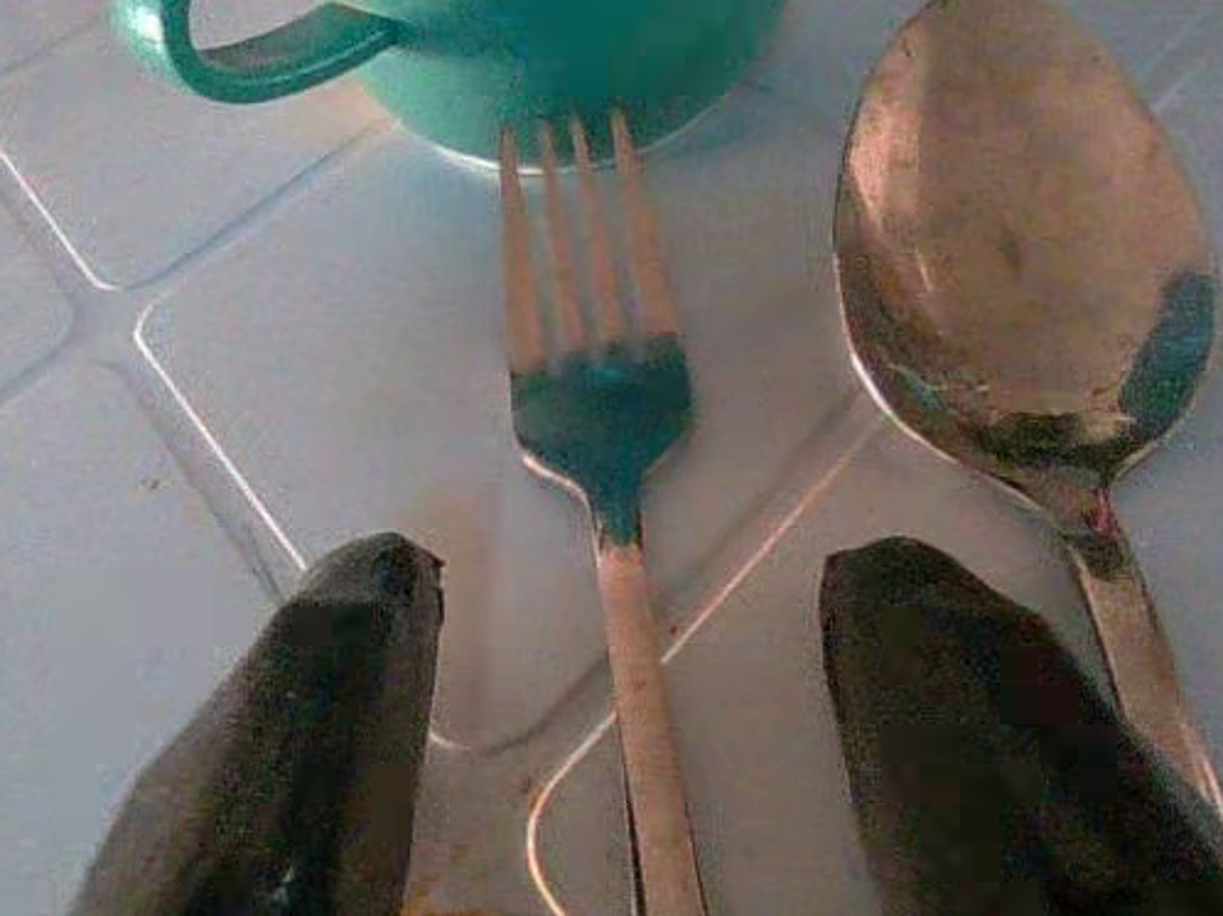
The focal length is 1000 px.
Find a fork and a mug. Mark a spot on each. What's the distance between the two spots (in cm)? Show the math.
Fork: pixel (602, 406), depth: about 12.3 cm
Mug: pixel (475, 35), depth: about 13.0 cm
Gap in the image plane: about 5.2 cm
Depth gap = 13.0 - 12.3 = 0.7 cm
Total distance = sqrt(gap in the image plane^2 + depth gap^2) = sqrt(5.2^2 + 0.7^2) = 5.2 cm
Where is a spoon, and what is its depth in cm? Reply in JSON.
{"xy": [1027, 271], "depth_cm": 10.6}
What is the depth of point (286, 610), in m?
0.087
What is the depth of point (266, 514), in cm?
12.7
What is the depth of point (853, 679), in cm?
9.5
